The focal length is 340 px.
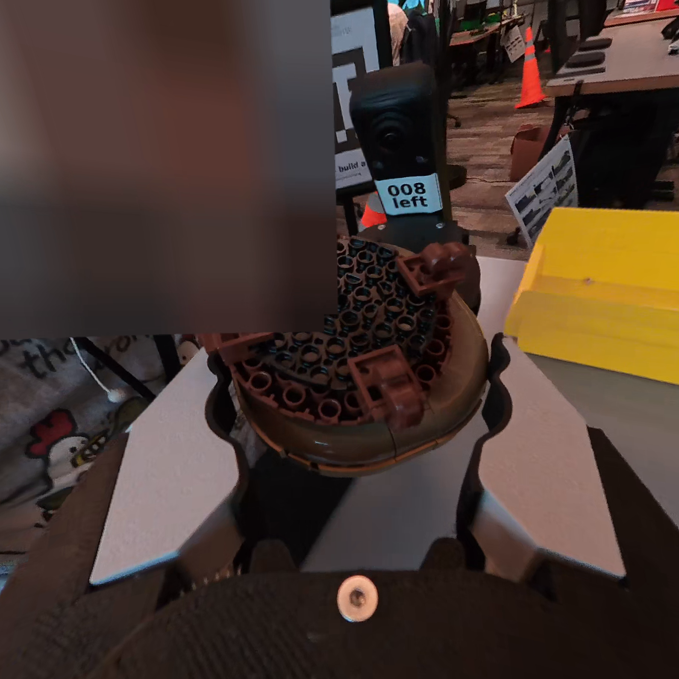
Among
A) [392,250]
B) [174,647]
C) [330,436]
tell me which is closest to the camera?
[174,647]

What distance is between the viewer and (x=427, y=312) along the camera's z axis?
11.8 centimetres

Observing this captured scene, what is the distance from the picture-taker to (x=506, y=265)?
57.9 centimetres

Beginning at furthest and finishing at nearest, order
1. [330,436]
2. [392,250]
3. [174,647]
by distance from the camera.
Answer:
[392,250] > [330,436] > [174,647]

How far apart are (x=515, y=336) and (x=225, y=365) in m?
0.39

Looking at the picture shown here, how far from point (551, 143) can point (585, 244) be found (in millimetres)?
1501

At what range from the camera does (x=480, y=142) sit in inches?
138.35

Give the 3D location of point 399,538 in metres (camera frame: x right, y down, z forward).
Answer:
(0.054, 0.177, 0.293)

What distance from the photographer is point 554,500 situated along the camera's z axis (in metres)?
0.06

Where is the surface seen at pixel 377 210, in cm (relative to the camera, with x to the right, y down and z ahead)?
(14.3, -46.2, 126.7)

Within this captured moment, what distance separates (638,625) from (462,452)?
31.7 cm

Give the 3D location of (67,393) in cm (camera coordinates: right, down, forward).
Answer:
(-23.0, 4.7, 31.0)

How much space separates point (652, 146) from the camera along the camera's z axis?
1173 millimetres

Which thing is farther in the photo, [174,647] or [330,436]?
[330,436]

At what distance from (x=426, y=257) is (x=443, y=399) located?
1.91 inches

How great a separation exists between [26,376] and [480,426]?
1.353ft

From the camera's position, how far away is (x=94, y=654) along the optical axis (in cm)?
4.8

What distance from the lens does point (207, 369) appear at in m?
0.11

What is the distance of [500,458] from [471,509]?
0.043 ft

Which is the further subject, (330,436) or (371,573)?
(330,436)

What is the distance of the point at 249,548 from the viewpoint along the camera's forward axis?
11.34 inches

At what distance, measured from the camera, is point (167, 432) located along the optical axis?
8.6cm
